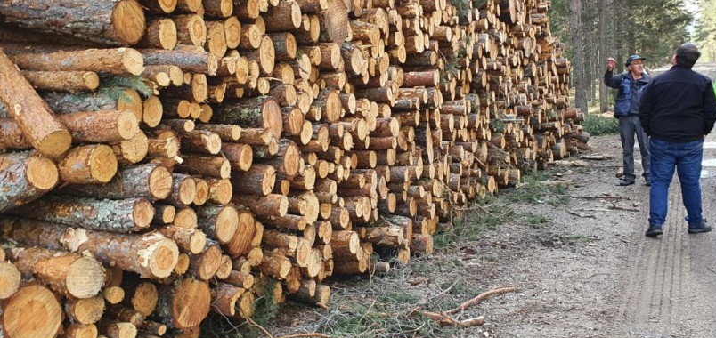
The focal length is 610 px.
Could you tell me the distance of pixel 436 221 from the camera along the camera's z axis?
286 inches

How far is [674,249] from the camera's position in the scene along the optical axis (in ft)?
19.8

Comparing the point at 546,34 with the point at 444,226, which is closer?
the point at 444,226

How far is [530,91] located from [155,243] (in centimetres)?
893

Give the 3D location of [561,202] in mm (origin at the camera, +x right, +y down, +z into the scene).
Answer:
(2846, 465, 8465)

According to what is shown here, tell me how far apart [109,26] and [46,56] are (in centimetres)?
48

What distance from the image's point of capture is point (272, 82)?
201 inches

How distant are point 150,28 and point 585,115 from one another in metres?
17.3

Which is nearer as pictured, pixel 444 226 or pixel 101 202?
pixel 101 202

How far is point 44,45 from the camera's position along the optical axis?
4.31m

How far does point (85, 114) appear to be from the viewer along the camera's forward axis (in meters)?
3.70

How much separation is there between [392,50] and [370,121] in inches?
53.9

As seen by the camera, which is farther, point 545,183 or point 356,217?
point 545,183

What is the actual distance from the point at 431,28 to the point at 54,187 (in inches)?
193

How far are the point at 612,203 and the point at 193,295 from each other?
6141mm

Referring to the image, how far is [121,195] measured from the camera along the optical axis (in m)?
3.83

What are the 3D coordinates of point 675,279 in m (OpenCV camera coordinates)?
(2.75, 0.96, 5.23)

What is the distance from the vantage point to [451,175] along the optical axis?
25.4 feet

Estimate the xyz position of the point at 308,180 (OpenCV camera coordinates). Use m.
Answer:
(-0.41, 0.09, 5.19)

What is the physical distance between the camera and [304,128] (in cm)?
521

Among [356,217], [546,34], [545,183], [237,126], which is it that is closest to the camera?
[237,126]

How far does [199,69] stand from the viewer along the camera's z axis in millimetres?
4249

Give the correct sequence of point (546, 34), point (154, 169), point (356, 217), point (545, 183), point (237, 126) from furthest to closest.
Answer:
point (546, 34) → point (545, 183) → point (356, 217) → point (237, 126) → point (154, 169)
